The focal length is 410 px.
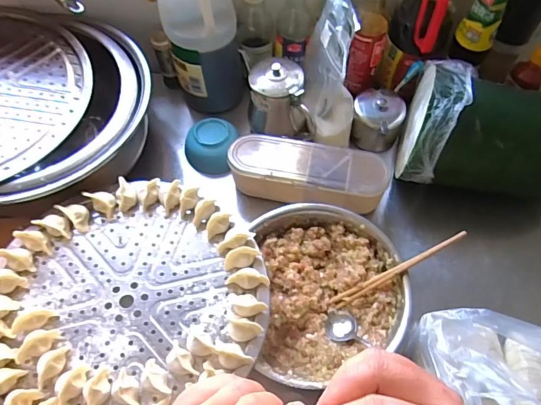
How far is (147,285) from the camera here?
0.55 m

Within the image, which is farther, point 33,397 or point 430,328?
point 430,328

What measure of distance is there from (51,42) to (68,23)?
46 millimetres

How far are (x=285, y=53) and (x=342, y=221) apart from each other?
357 millimetres

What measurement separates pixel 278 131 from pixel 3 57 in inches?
18.22

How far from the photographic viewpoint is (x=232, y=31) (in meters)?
0.74

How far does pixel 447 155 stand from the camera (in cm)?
62.4

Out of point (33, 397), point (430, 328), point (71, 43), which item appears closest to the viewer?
point (33, 397)

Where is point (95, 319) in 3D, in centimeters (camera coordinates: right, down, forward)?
(-22.3, 15.3, 52.5)

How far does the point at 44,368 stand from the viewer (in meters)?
0.47

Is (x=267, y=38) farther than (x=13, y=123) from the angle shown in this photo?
Yes

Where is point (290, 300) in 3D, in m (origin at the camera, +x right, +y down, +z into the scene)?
(0.030, 0.144, 0.573)

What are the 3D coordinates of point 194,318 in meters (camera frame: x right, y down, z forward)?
(-0.098, 0.152, 0.523)

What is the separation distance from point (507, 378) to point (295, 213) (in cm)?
35.6

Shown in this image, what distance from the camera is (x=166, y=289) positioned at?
0.55 metres

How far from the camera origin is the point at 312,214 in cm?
62.1

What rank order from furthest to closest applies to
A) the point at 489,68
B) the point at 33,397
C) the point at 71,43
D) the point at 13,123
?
the point at 489,68
the point at 71,43
the point at 13,123
the point at 33,397

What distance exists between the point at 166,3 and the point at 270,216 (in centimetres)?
37.7

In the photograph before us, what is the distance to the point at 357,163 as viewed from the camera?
0.68m

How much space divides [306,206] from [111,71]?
39.4cm

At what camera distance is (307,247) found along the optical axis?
61.0 cm

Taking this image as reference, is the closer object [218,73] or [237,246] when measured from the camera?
[237,246]

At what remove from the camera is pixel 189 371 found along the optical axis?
1.553ft
